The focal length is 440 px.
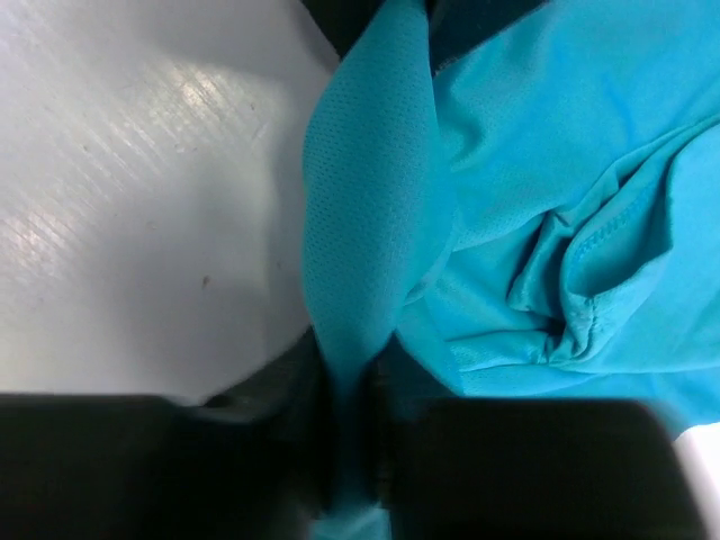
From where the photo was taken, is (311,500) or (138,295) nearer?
(311,500)

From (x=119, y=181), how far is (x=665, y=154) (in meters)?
0.213

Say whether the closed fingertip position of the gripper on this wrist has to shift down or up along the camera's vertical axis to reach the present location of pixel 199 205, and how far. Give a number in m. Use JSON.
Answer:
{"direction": "up", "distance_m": 0.037}

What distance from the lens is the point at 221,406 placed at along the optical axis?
71 millimetres

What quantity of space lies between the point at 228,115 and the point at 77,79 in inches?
1.50

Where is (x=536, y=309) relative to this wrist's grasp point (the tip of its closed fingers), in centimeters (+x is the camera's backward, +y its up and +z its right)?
(-3.1, 0.1, 7.3)

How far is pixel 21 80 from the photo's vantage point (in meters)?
0.108

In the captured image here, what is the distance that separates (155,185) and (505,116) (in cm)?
11.6

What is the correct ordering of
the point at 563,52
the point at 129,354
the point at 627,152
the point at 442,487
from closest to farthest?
the point at 442,487 < the point at 129,354 < the point at 563,52 < the point at 627,152

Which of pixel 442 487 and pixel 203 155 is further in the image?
pixel 203 155

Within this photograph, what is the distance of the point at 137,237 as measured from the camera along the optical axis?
0.415ft

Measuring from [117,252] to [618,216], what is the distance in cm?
18.6

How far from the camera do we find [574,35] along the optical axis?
0.160 metres

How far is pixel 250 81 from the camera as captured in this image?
13.0 centimetres

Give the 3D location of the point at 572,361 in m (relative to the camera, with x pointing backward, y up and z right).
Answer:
(-0.182, -0.039, 0.084)

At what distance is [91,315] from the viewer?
12.6 centimetres

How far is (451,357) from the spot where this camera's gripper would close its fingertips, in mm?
44

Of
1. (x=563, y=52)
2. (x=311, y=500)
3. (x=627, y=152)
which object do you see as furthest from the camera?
(x=627, y=152)

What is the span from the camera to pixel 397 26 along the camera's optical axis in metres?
0.092

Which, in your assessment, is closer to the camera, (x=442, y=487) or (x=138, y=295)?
(x=442, y=487)

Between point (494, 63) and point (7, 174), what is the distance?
146 millimetres

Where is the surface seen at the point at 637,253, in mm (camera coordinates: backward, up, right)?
(-185, 6, 113)

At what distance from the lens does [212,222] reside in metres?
0.134

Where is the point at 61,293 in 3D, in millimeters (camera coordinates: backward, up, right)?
(-121, -7, -85)

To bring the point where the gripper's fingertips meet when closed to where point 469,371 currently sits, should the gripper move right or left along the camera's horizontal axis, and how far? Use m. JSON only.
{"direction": "right", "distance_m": 0.045}

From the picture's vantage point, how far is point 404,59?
0.093 meters
